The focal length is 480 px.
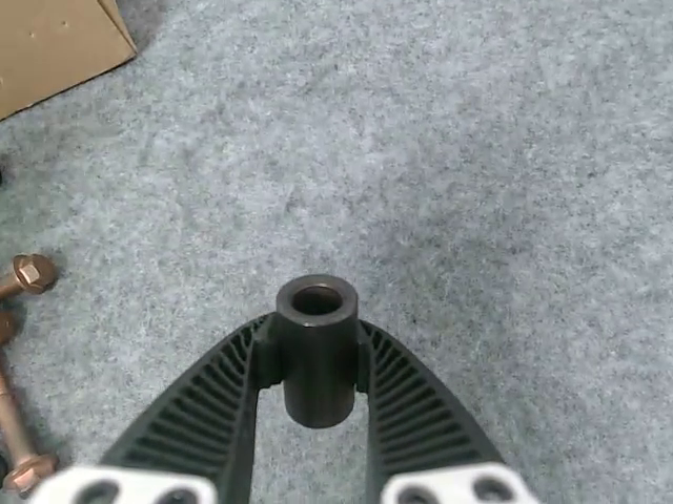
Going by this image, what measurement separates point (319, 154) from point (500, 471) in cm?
19.1

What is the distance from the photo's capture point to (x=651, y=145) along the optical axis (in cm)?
23.2

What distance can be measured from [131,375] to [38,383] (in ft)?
0.145

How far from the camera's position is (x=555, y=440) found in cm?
19.4

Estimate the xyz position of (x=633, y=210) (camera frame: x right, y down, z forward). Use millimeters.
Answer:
(140, -17, 223)

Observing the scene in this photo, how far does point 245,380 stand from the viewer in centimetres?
10.2

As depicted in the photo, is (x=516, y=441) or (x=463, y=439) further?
(x=516, y=441)

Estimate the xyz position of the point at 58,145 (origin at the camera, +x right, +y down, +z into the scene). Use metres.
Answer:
(-0.148, -0.055, 0.261)

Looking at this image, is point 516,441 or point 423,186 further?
point 423,186

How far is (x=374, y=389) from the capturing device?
0.102 meters

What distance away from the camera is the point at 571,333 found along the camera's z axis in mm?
207

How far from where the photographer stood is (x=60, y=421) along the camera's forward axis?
21.4cm

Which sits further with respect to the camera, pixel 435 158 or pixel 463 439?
pixel 435 158

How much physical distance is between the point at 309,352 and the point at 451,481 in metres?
0.045

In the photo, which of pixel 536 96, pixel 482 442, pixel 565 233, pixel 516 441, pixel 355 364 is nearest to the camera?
pixel 482 442

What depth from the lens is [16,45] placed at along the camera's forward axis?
0.766 ft

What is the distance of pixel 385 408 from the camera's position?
3.77 inches

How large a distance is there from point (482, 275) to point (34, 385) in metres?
0.212

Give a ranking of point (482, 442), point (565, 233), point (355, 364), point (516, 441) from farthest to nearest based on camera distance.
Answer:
point (565, 233)
point (516, 441)
point (355, 364)
point (482, 442)

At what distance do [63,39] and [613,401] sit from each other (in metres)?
0.306

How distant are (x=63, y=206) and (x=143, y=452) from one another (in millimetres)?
207

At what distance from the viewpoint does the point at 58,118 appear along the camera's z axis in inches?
10.49

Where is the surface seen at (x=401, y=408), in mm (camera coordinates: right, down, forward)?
(14, 32, 95)
